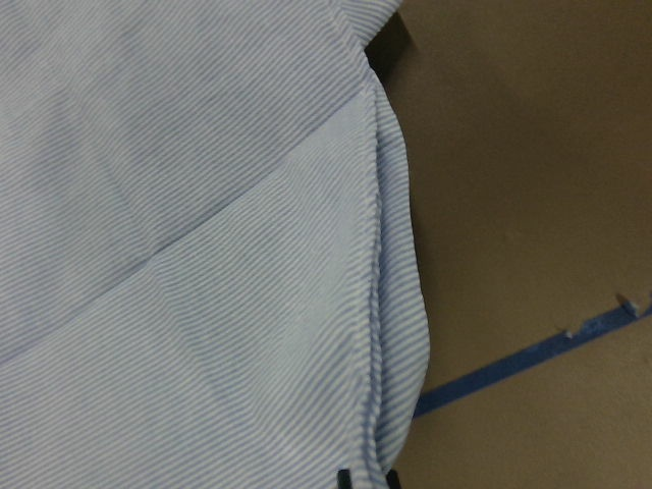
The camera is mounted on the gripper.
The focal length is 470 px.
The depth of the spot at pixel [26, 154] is 0.248 metres.
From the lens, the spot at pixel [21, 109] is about 0.245 metres away.
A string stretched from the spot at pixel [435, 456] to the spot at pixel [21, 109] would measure 0.280 metres.
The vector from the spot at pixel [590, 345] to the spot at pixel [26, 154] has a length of 0.299 metres.
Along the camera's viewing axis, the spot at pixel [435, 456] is 0.241 metres out.
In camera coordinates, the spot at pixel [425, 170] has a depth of 0.228 metres.
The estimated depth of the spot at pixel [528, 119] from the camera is 0.218 metres.
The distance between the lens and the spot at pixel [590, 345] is 0.222 metres.
